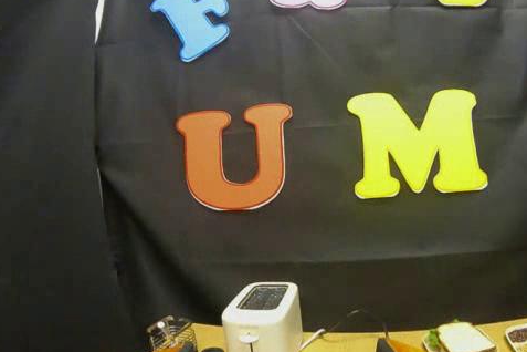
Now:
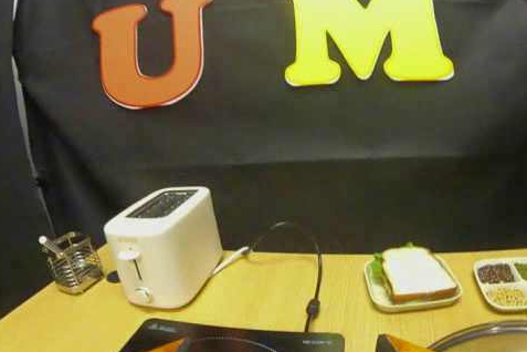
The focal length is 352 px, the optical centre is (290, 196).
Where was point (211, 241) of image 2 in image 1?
[298, 326]
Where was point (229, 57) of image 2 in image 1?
[306, 170]
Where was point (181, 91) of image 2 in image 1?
[264, 198]
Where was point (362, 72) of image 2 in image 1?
[416, 186]
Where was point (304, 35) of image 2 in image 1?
[370, 155]
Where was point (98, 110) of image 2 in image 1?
[181, 206]
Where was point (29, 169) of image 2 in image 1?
[106, 253]
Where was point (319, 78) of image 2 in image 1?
[383, 192]
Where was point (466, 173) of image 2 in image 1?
[496, 261]
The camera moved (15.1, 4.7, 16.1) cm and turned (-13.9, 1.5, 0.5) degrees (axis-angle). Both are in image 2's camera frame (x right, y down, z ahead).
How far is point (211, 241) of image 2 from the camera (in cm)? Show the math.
Same point in image 1: (298, 326)
Lens distortion: too large to triangulate
Depth by eye ≈ 64.9 cm
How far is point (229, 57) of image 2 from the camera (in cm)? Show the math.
Same point in image 1: (306, 170)
Lens distortion: too large to triangulate
Depth by eye ≈ 69.0 cm
